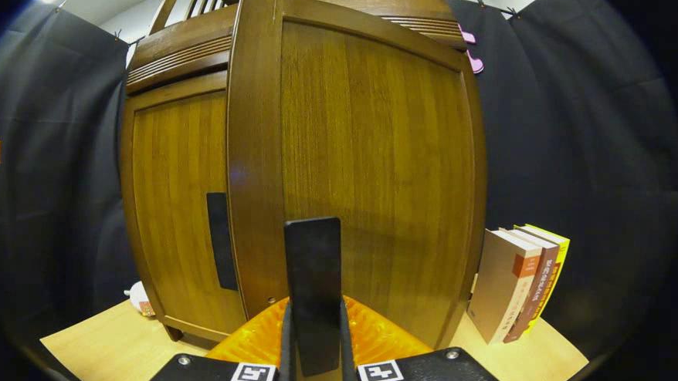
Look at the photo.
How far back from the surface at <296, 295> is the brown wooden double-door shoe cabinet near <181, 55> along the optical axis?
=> Approximately 6.3 in.
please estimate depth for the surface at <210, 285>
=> Approximately 13.8 in.
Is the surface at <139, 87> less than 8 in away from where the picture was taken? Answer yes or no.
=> No.
